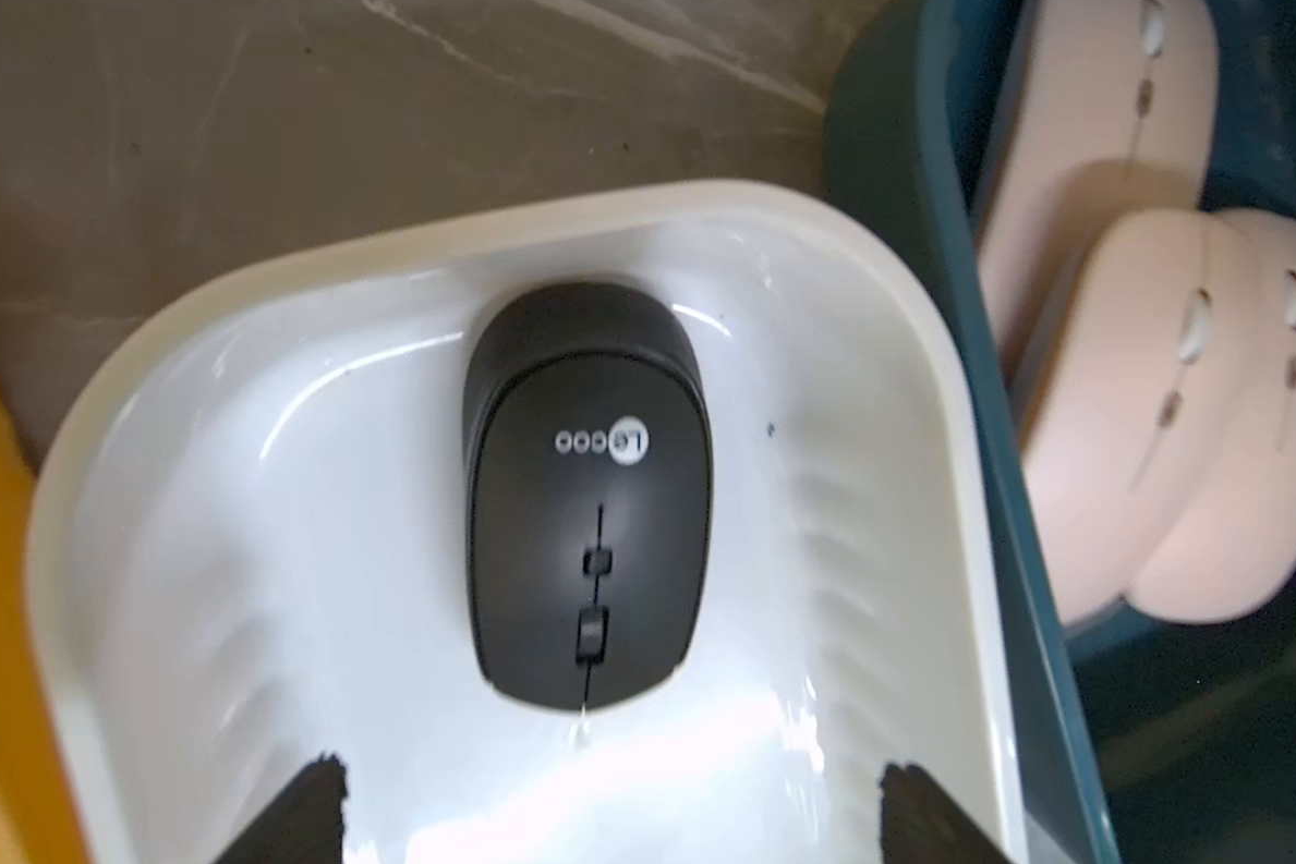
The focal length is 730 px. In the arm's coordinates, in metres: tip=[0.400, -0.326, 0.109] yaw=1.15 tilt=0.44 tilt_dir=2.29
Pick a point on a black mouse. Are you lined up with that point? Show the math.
Black mouse: at (584, 392)
Spot straight below the gripper: (540, 607)
Offset right in the picture ≈ 0.010 m
Offset up in the picture ≈ 0.046 m
Picture right, in the arm's axes = (cos(yaw), sin(yaw)) = (cos(1.15), sin(1.15)) = (0.408, 0.913)
Picture up, in the arm's axes = (-sin(yaw), cos(yaw)) = (-0.913, 0.408)
Move = offset right · picture right + offset up · picture up = 0.010 · (0.408, 0.913) + 0.046 · (-0.913, 0.408) = (-0.038, 0.028) m
New position = tip + move = (0.400, -0.326) + (-0.038, 0.028) = (0.362, -0.298) m
Length of the move = √((-0.038)² + 0.028²) = 0.047 m
Lined up (within 0.02 m)? 0.047 ≥ 0.02, so no
